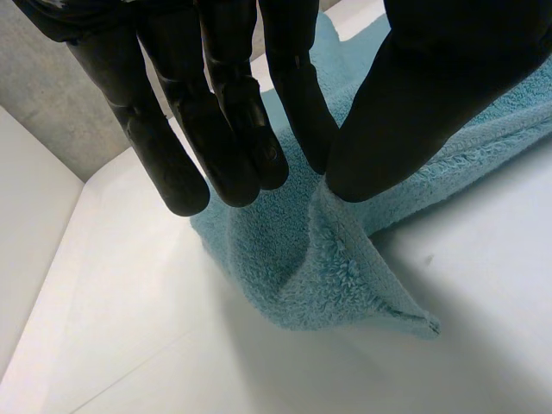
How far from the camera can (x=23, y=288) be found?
1.189 ft

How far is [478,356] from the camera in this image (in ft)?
0.39

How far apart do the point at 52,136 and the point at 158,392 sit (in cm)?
59.5

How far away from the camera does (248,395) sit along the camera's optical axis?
14.9cm

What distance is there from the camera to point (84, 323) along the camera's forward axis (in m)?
0.27

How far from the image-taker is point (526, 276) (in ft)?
0.42

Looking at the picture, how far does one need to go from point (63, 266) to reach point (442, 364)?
16.09 inches

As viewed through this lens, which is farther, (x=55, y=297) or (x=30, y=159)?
(x=30, y=159)

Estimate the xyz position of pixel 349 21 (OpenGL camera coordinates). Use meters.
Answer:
(0.117, 0.303, -0.539)

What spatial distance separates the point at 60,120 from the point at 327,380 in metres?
0.66

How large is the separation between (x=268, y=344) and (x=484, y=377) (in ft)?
0.30

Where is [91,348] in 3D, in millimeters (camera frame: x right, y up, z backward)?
(-132, -99, -240)

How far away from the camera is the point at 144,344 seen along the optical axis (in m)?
0.21

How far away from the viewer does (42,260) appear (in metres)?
0.41

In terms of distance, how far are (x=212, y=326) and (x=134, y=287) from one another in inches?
4.23

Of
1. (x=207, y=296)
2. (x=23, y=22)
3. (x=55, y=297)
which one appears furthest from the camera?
(x=23, y=22)

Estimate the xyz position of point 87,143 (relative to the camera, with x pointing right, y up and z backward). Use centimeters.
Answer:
(-35.4, 12.4, -62.9)

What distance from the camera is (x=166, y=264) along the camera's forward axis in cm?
27.0

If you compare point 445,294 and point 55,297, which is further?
point 55,297

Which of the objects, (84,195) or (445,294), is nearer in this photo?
(445,294)

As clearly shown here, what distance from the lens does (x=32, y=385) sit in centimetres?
24.9

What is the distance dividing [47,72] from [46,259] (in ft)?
1.11

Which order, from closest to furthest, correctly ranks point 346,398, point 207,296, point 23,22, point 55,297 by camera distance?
point 346,398, point 207,296, point 55,297, point 23,22
